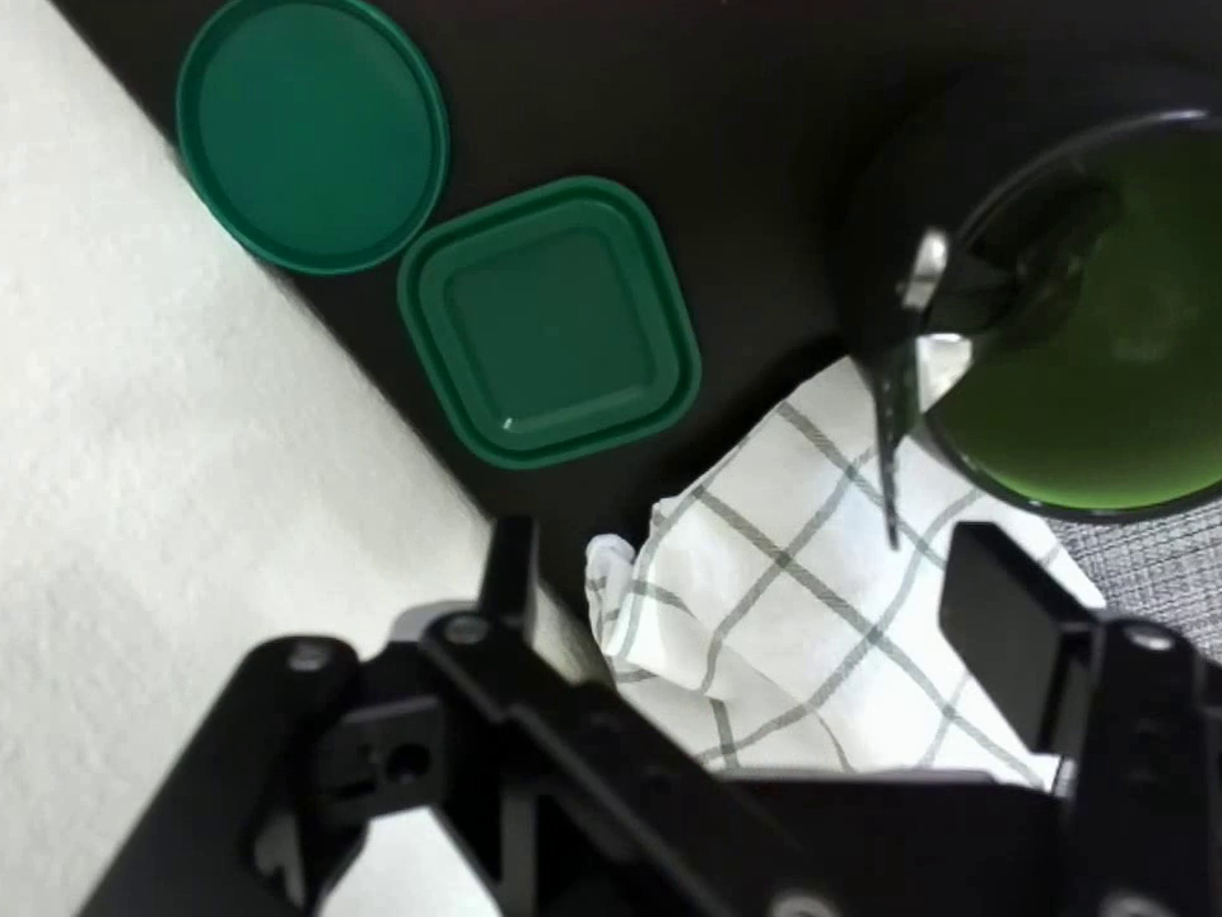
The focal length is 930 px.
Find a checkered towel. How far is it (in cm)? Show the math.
Position in the image: (782, 657)
Edges: (688, 488), (1043, 785)
Span in pixels = sqrt((1043 - 688)^2 + (785 - 488)^2) = 463 px
Actual span ≈ 14.2 cm
Depth = focal length * actual span / span in pixels = 930 * 14.2 / 463 = 28.5 cm
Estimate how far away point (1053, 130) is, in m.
0.185
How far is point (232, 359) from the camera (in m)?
0.274
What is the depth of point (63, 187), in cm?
25.3
